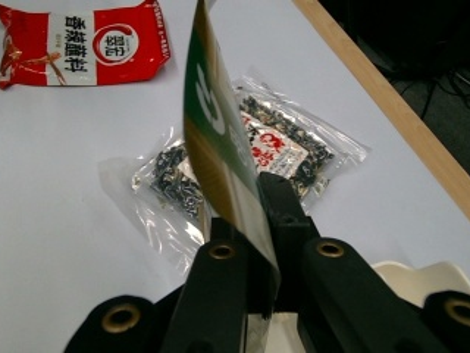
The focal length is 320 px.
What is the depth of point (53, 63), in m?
0.405
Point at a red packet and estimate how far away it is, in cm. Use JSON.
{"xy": [102, 47], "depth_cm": 44.4}
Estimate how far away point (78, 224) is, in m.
0.310
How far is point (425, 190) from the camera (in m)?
0.385
